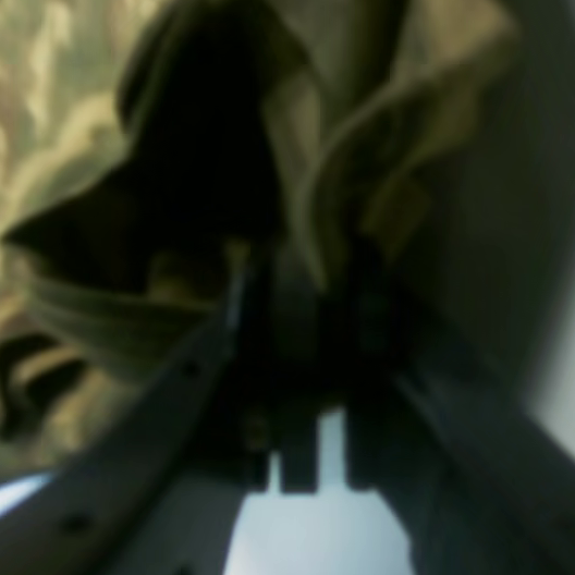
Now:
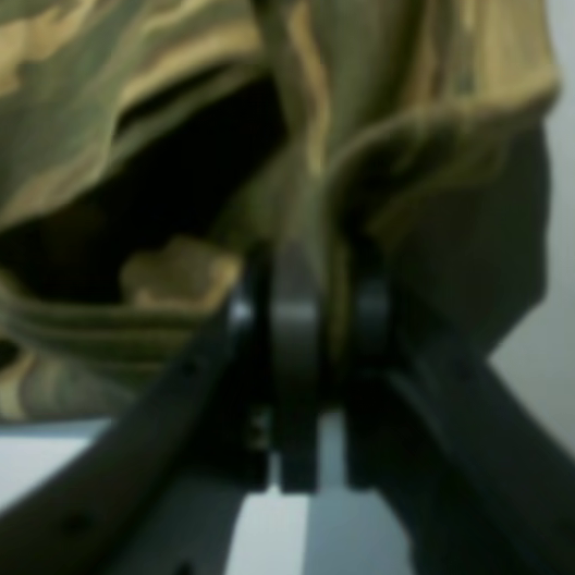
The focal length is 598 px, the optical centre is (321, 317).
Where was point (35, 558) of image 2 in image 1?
on the gripper
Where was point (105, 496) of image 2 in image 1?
on the gripper
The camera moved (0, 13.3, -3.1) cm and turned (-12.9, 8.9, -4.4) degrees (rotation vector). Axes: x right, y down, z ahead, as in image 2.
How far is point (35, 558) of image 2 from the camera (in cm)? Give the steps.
In image 1: it moves with the camera, so can't triangulate
Estimated depth ≈ 5.3 cm
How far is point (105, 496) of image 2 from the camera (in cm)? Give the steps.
In image 1: it moves with the camera, so can't triangulate
Estimated depth ≈ 6.1 cm
